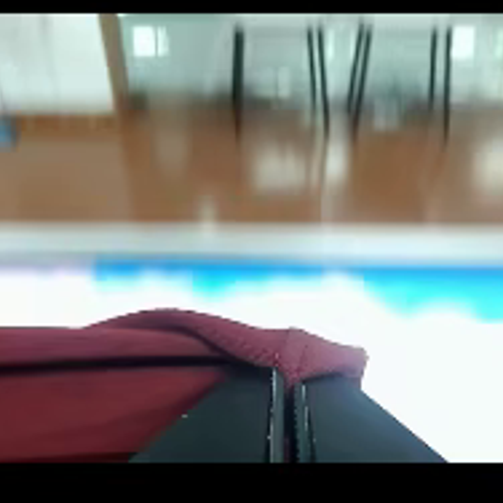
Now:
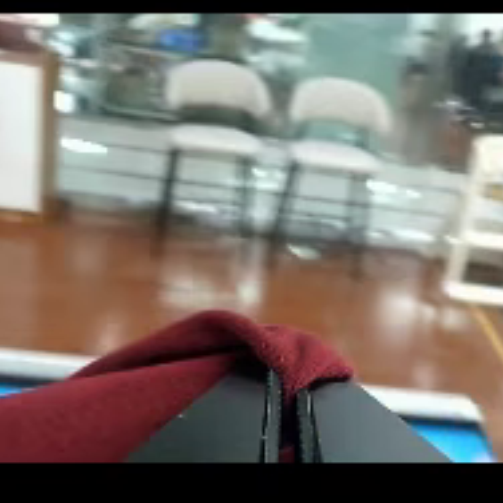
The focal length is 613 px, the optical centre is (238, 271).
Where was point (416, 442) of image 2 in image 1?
on the gripper
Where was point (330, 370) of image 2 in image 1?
on the gripper
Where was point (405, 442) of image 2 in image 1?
on the gripper
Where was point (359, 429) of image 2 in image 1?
on the gripper
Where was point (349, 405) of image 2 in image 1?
on the gripper
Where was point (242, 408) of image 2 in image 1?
on the gripper
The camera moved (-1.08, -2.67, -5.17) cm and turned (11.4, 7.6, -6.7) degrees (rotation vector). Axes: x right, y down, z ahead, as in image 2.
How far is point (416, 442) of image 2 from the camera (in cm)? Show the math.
Same point in image 1: it moves with the camera, so can't triangulate
Depth ≈ 11.0 cm
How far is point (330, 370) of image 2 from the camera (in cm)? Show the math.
Same point in image 1: it moves with the camera, so can't triangulate
Depth ≈ 14.2 cm
